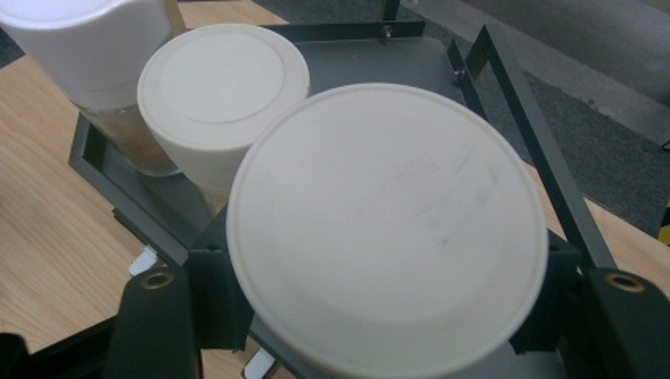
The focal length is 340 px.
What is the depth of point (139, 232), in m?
0.205
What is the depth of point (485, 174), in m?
0.074
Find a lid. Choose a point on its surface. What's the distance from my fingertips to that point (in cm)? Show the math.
Where the fingertips would meet: pixel (361, 215), depth ~ 11.2 cm
Lid: pixel (387, 231), depth ~ 6.9 cm
Ahead = object depth - fingertip depth = 6.9 - 11.2 = -4.3 cm
Right of the fingertips ~ 0.2 cm
Down from the fingertips ~ 0.0 cm
Total distance = sqrt(ahead**2 + right**2 + down**2) = sqrt((-4.3)**2 + 0.2**2 + 0.0**2) = 4.3 cm
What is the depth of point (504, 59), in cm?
23.0
